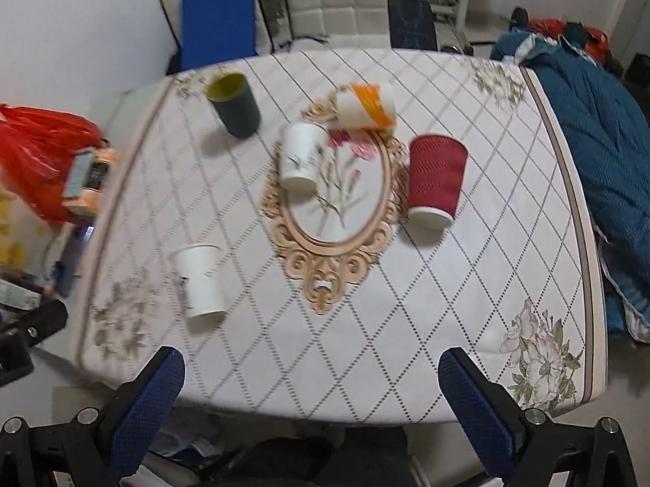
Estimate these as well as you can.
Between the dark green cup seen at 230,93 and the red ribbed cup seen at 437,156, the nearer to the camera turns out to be the red ribbed cup.
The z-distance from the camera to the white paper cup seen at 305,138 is 412 millimetres.
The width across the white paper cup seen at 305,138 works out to 58 millimetres.
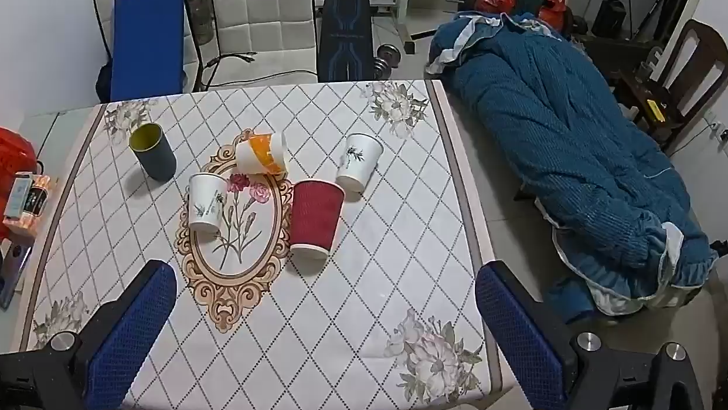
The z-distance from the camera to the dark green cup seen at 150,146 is 649 millimetres.
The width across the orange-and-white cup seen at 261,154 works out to 94 millimetres.
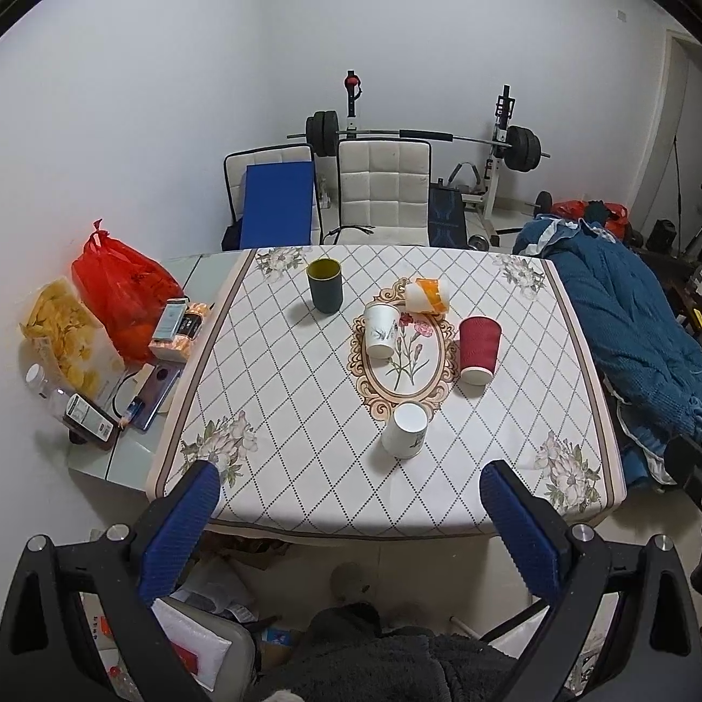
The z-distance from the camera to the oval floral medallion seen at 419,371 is 629 millimetres.
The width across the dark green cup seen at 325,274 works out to 67 millimetres.
